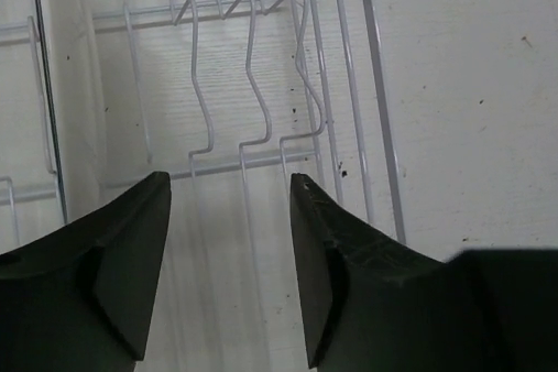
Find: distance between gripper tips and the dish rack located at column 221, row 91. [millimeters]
Approximately 170 millimeters

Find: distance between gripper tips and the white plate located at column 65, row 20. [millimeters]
Approximately 77 millimeters

